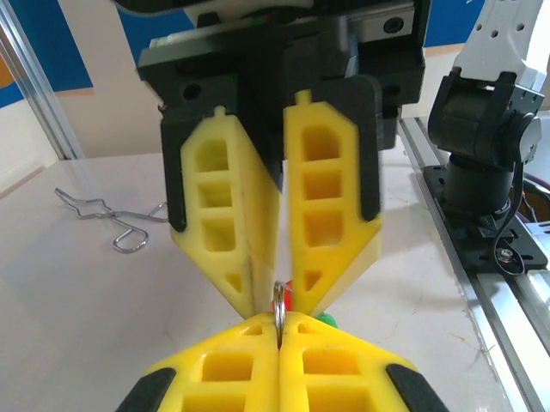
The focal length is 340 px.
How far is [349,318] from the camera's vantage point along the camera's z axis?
29.0 centimetres

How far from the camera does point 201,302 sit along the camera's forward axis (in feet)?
1.082

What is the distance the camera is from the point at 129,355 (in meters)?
0.290

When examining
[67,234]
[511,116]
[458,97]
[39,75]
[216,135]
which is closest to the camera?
[216,135]

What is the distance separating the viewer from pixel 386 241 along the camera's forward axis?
0.364 m

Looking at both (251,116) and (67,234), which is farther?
(67,234)

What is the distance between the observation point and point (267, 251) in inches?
4.62

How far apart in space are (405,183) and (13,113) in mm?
752

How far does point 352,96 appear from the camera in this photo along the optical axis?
0.091 meters

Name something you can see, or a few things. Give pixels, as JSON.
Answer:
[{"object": "keyring", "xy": [279, 312]}]

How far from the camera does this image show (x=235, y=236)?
104 mm

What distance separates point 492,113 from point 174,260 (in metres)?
0.348

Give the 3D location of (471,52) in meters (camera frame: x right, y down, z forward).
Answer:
(0.175, -0.136, 0.298)

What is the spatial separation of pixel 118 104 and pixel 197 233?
28.66 inches

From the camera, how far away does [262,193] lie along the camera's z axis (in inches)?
4.67

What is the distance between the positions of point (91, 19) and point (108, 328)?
1.959 feet

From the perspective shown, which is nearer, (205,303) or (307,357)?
(307,357)

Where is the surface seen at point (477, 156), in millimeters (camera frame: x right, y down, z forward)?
(188, -46, 312)
